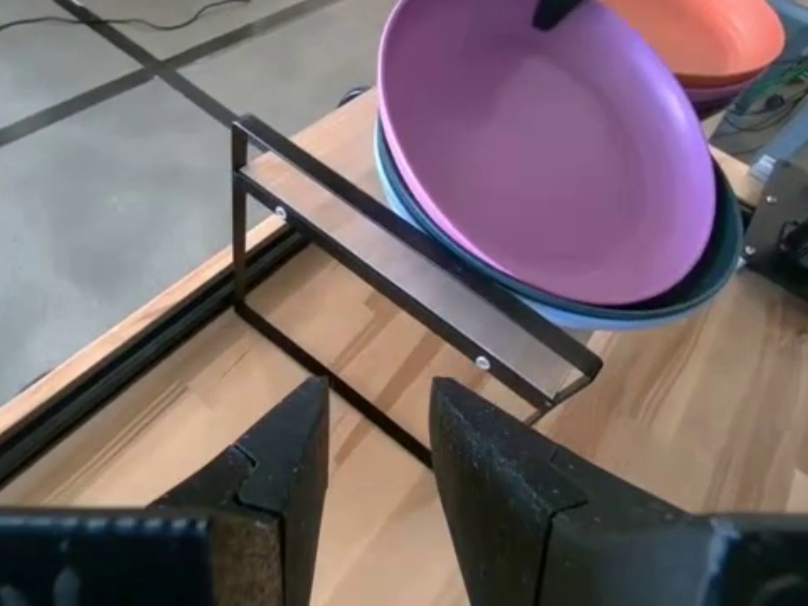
For the gripper to line up with the orange plate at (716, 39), what vertical move in the gripper's frame is needed?
a) 10.1 centimeters up b) 10.1 centimeters down
Answer: a) 10.1 centimeters up
Given the gripper's current pointing direction, how far ahead of the fingertips is the orange plate?
a) 30.6 centimeters b) 18.3 centimeters c) 51.0 centimeters d) 11.0 centimeters
Answer: a) 30.6 centimeters
How far sideways must you move the gripper to be aligned with the orange plate?
a) 24.3 centimeters right b) 24.3 centimeters left
Answer: a) 24.3 centimeters right
